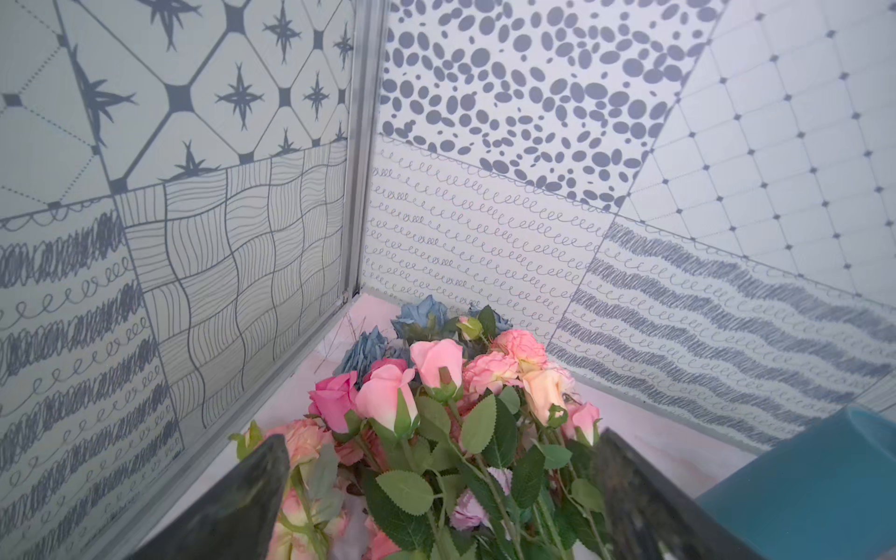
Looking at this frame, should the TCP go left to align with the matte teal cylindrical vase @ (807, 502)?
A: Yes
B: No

B

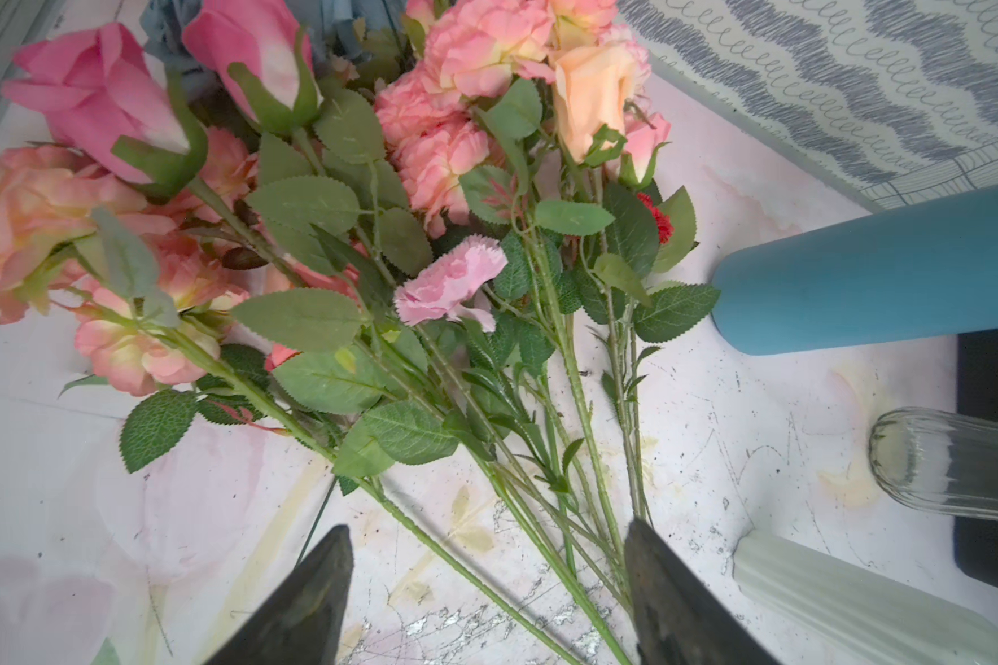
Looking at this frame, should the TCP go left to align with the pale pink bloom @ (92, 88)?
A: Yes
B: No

A

